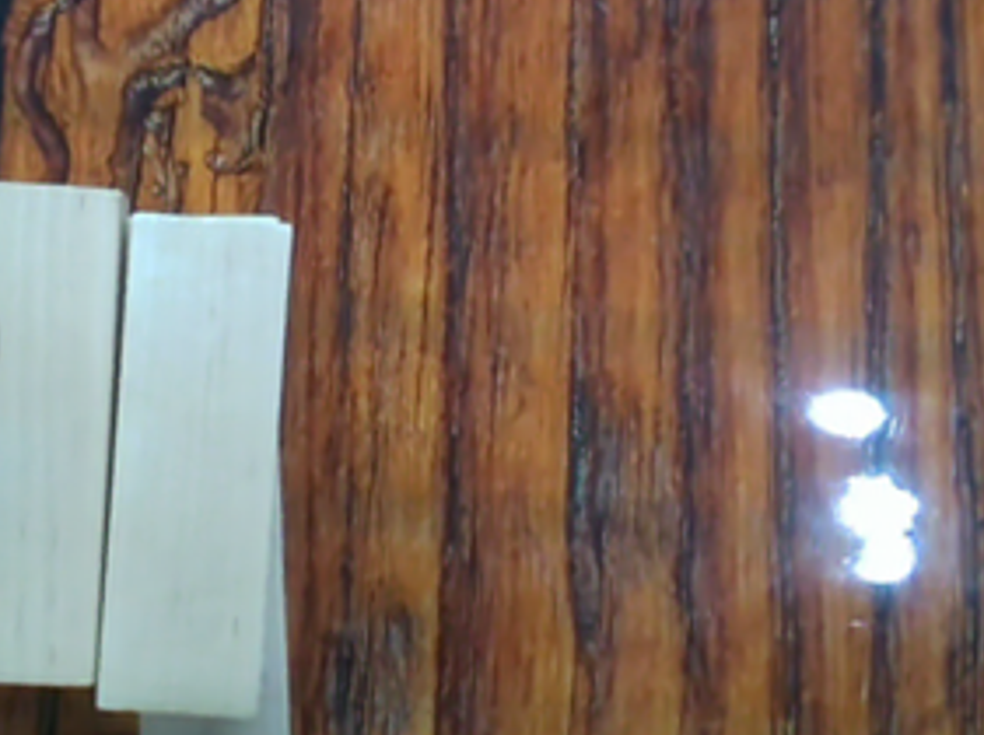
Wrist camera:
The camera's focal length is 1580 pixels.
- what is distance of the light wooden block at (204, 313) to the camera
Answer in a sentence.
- The camera is 23.7 centimetres from the light wooden block at (204, 313).
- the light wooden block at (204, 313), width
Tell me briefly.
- Something like 2.4 centimetres.
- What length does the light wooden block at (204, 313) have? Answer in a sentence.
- It's 7.4 centimetres long.
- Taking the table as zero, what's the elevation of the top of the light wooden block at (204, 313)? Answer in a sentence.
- Its top is 8.9 centimetres up.
